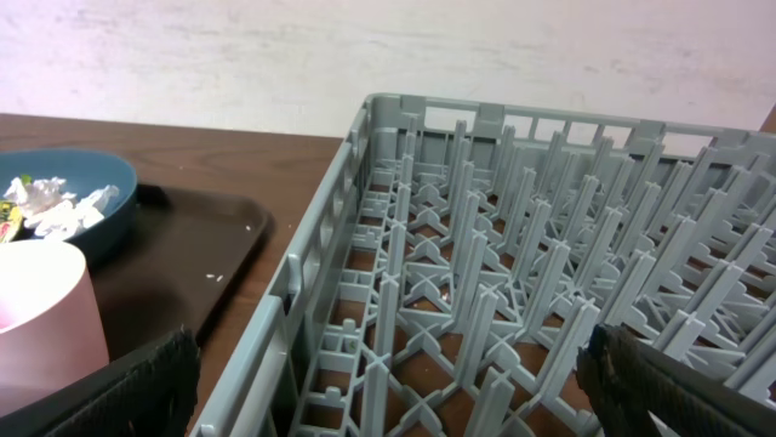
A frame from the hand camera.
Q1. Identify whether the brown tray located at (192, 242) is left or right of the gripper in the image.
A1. That's left.

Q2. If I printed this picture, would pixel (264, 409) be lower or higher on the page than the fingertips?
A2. In the picture, pixel (264, 409) appears lower than the fingertips.

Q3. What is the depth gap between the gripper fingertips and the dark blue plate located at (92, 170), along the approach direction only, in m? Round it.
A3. Roughly 0.31 m ahead of the tips.

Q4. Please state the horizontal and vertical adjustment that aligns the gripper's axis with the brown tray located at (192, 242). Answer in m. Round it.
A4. Move 0.18 m left and 0.10 m down.

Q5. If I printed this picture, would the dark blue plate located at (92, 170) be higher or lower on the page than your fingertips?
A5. The dark blue plate located at (92, 170) is higher in the picture.

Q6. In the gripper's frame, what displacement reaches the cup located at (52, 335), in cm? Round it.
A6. It's 17 cm left, 6 cm down and 8 cm forward.

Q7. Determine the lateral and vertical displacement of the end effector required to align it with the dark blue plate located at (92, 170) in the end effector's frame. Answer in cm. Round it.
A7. Shift 30 cm left and 5 cm down.

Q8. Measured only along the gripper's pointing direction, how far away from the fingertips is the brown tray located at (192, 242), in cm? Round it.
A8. Looks like 25 cm.

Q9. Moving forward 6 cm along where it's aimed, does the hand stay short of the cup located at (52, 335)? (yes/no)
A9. Yes

